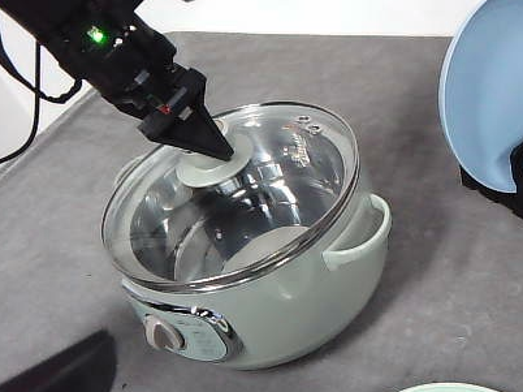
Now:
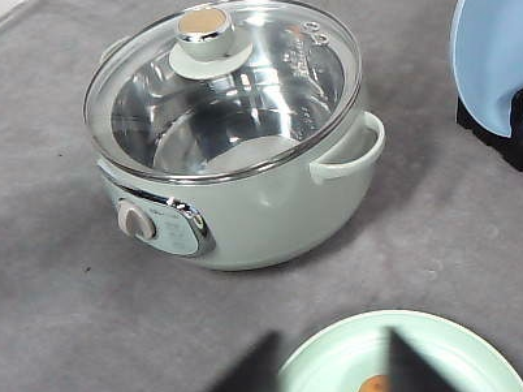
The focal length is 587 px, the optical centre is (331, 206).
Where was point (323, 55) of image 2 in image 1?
[319, 144]
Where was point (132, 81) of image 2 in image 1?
[144, 200]
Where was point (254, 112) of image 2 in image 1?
[264, 207]
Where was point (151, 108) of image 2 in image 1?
[165, 221]
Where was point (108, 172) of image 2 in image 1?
[132, 290]
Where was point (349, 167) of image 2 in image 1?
[360, 250]
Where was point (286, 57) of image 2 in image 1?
[286, 152]
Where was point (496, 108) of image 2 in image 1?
[497, 166]
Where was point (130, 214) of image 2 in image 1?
[157, 328]
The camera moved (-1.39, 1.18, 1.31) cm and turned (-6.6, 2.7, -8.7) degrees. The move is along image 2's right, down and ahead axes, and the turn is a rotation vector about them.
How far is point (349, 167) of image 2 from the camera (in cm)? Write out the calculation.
In image 1: (360, 250)
Lens distortion: small
Without the rotation = (360, 250) rotated by (6.6, -2.7, 8.7) degrees = (331, 184)
Parallax in x = 331 − 349 = -18 px
Pixels from centre = 331 − 331 = 0 px
Depth = (focal length × move right − pixels from centre × move ahead) ÷ parallax = (587 × (-1.39) − 0 × 1.31) ÷ (-18) = (-815.93 − 0) ÷ (-18) = -815.93 ÷ (-18) = 45.3 cm
